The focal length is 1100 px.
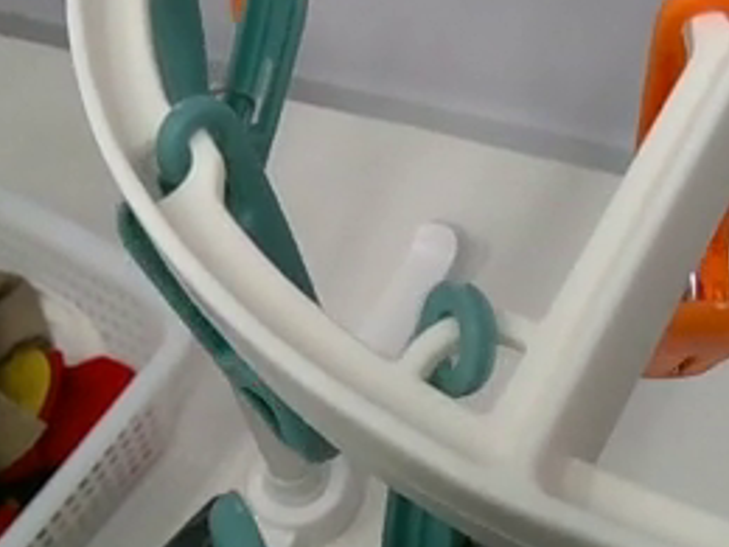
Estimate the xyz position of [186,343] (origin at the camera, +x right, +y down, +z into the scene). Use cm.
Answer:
(-8.8, 3.5, 54.3)

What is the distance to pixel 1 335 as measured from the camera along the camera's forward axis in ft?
2.01

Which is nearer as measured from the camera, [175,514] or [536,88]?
[175,514]

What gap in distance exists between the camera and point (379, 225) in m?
0.71

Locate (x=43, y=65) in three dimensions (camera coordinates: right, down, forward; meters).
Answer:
(-0.248, -0.159, 0.867)

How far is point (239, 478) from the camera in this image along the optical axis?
61.1 centimetres

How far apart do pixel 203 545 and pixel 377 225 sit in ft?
1.93

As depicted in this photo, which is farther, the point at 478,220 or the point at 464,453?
the point at 478,220

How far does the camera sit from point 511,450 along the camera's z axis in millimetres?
119

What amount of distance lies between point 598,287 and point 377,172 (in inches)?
24.28

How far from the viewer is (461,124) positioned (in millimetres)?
757

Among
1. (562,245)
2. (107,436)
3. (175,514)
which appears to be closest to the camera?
(107,436)

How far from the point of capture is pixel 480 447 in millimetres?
119

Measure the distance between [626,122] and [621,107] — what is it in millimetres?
11

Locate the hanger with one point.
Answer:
(595, 500)

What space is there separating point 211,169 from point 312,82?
26.69 inches

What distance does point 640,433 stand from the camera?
58.7 cm

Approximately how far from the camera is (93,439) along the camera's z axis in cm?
51.7
